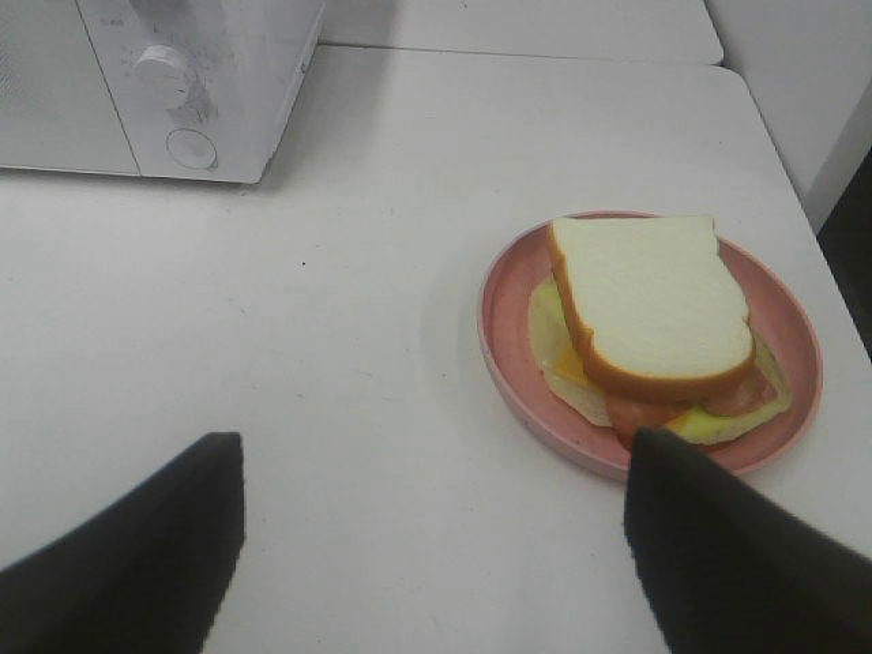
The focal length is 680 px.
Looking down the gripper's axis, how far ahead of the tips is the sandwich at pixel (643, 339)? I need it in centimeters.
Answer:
24.5
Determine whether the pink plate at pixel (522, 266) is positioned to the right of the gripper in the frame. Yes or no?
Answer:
Yes
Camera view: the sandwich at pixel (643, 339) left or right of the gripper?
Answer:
right
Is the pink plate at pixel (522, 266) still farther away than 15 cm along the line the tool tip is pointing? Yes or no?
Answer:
Yes
